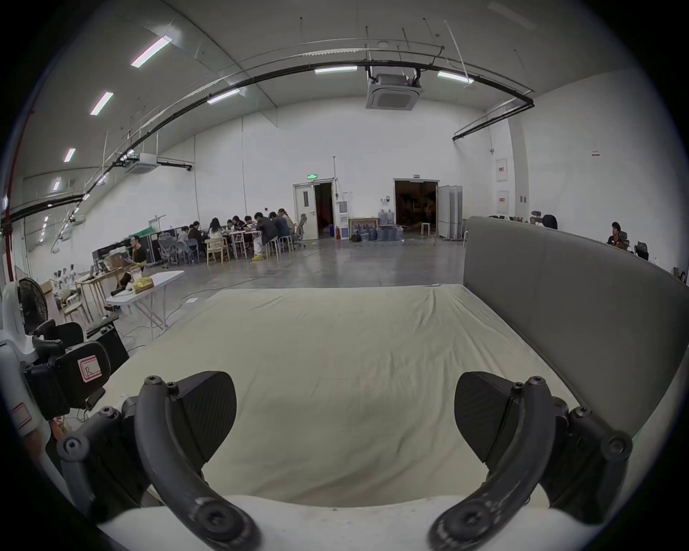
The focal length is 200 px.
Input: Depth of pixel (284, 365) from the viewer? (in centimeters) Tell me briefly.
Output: Around 73 cm.
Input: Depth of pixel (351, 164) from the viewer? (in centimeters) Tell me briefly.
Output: Around 622 cm.
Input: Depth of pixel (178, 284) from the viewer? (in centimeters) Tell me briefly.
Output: Around 340 cm.
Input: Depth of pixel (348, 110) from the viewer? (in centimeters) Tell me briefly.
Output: Around 554 cm.
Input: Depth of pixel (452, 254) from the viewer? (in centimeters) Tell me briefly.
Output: Around 434 cm.
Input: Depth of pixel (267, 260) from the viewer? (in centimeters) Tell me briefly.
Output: Around 475 cm.
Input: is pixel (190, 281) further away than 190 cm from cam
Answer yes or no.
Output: yes
